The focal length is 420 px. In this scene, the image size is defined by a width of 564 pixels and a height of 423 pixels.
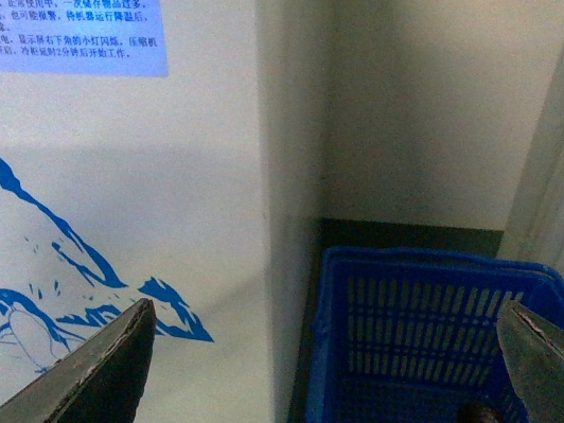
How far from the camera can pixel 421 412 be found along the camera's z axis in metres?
0.640

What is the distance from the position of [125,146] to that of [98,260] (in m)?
0.079

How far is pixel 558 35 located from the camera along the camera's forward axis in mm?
641

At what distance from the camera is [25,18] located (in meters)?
0.192

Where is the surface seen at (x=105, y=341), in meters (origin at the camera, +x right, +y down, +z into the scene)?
(-0.034, 0.025, 0.081)

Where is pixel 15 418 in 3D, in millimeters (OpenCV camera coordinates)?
(-41, 32, 64)

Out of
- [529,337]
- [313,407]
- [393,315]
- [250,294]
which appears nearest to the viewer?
[529,337]

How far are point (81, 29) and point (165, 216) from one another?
3.90 inches

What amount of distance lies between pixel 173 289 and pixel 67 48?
0.470 feet

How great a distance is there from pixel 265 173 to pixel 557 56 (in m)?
0.659

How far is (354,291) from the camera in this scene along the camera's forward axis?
62.0cm

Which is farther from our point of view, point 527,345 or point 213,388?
point 213,388

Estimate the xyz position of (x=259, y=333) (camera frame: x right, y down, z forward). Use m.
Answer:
(-0.015, 0.080, 0.276)

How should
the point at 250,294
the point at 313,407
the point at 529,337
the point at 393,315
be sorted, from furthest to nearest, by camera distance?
the point at 393,315, the point at 313,407, the point at 250,294, the point at 529,337

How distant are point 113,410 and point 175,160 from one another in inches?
6.03

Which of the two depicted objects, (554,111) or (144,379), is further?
(554,111)

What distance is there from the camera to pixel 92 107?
8.21 inches

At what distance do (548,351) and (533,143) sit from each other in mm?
781

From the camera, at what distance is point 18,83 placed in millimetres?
207

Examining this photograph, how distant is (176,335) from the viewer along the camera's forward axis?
0.921ft

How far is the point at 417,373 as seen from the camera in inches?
26.90

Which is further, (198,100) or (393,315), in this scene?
(393,315)

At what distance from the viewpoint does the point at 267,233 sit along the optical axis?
0.783ft
